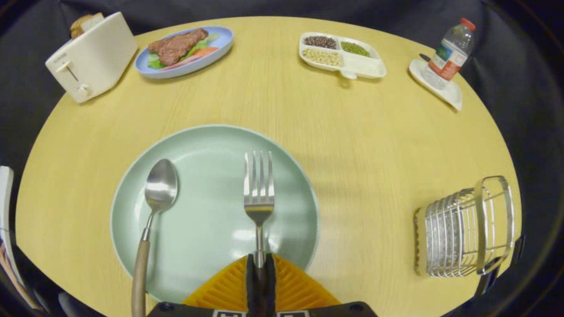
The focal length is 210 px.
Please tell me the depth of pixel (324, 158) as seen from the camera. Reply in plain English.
It's 229 millimetres away.
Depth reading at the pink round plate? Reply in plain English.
No pink round plate in view, so I can't say.
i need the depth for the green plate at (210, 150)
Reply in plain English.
Close to 214 millimetres.
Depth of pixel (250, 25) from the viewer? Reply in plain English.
The depth is 424 millimetres.
